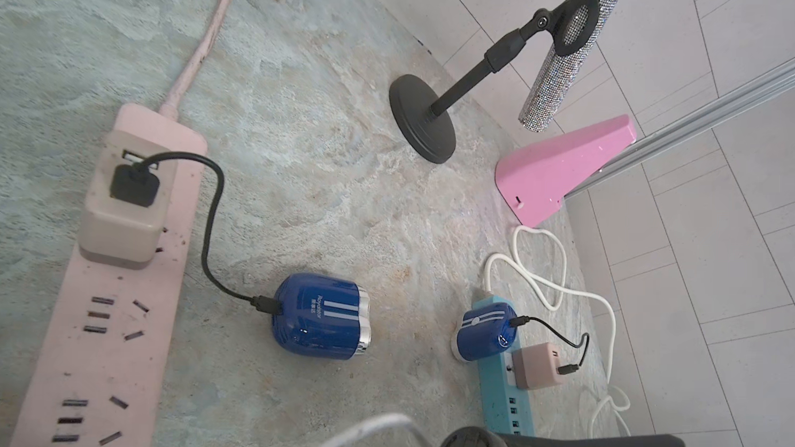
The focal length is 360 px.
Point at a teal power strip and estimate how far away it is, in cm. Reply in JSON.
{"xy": [503, 400], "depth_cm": 38.4}
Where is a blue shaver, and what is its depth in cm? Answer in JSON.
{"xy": [486, 335], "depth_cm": 35.8}
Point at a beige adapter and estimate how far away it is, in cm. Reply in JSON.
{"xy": [118, 237], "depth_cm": 15.2}
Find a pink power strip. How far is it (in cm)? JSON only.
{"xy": [86, 420], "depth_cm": 15.8}
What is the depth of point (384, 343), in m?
0.320
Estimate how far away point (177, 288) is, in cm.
19.8
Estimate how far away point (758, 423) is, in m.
0.619
